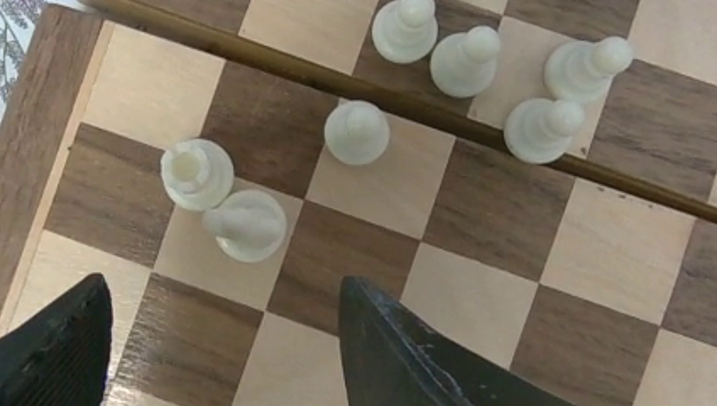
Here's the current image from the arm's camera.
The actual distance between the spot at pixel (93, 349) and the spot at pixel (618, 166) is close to 13.5 centimetres.
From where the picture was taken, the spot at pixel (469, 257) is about 18.9 centimetres away.
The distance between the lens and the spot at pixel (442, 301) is 18.8 centimetres.
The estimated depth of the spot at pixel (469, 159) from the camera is 19.0 centimetres.
